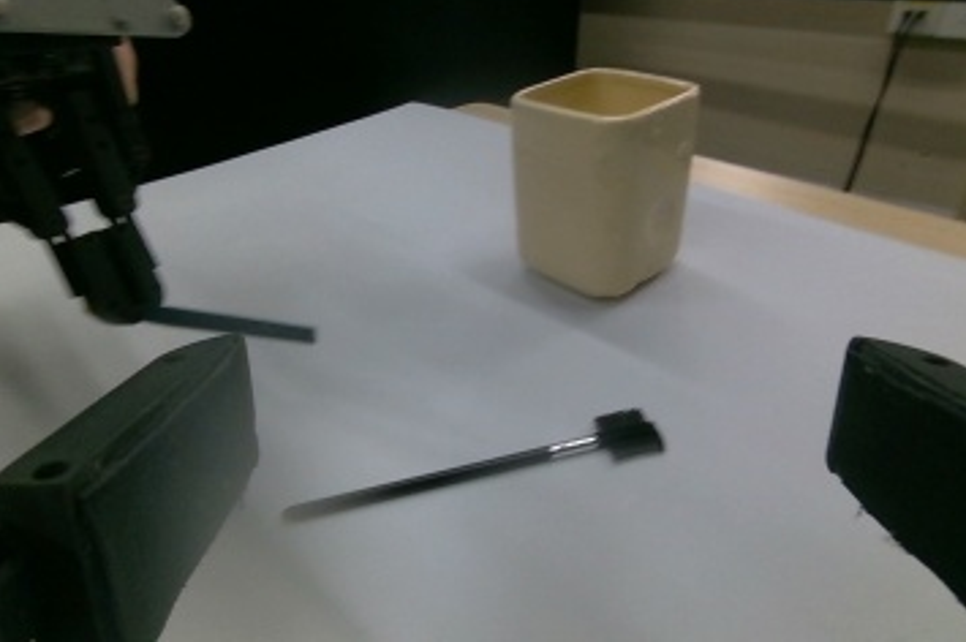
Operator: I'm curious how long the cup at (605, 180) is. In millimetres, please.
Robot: Around 140 mm
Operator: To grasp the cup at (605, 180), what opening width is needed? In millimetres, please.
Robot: Around 96 mm
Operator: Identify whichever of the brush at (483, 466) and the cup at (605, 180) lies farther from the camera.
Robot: The cup
